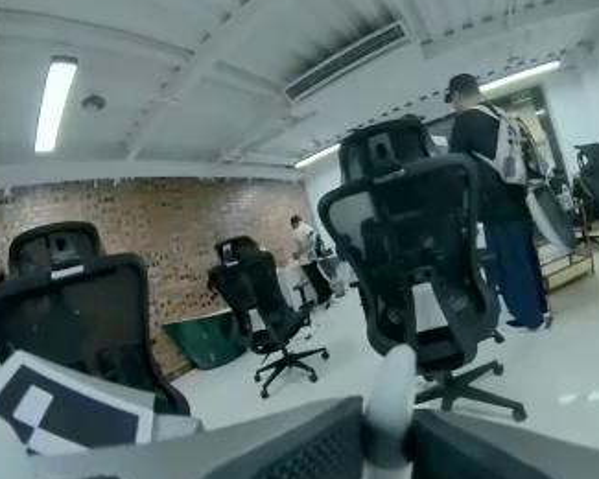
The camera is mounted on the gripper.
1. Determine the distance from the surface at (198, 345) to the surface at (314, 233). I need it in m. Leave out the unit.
2.43
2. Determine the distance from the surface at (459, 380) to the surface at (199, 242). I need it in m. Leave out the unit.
3.75
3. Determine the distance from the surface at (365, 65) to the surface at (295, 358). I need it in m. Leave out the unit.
2.80
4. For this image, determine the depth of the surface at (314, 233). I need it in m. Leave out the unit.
4.64
